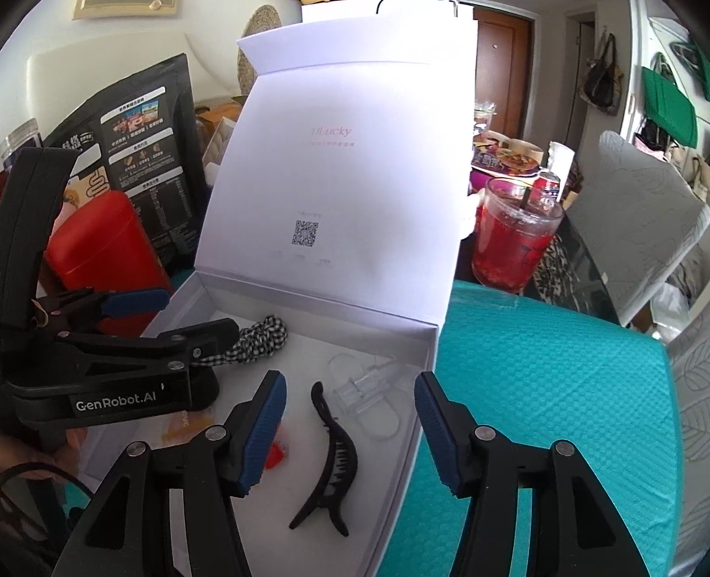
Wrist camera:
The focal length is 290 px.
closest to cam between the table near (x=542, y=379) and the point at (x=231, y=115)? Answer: the table near (x=542, y=379)
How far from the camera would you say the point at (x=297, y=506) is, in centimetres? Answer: Its depth is about 14.8 centimetres.
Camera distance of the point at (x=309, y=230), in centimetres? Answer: I'd estimate 21.0 centimetres.
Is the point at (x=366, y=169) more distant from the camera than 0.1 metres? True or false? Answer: True.
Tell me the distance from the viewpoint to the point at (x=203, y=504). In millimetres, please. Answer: Looks like 44 millimetres.
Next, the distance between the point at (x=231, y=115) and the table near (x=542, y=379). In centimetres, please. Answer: I get 54.8 centimetres.
